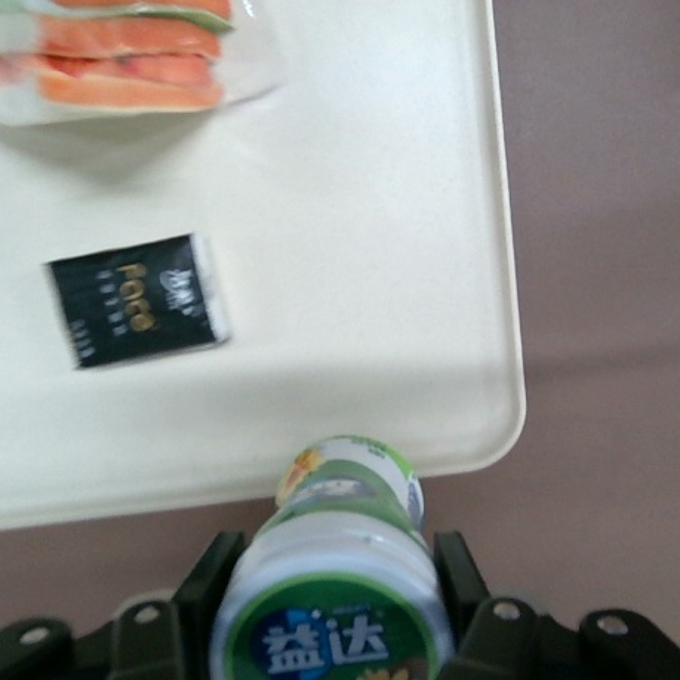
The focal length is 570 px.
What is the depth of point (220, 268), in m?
0.30
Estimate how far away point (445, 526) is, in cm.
32.9
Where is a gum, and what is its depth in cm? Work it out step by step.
Pixel: (335, 596)
Opposite edges: (233, 574), (436, 574)
Apparent span = 436 - 233 = 203 px
Physical span ≈ 4.4 cm
Distance = focal length × physical span / apparent span = 570 × 4.4 / 203 = 12.4 cm
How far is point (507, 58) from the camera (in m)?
0.28
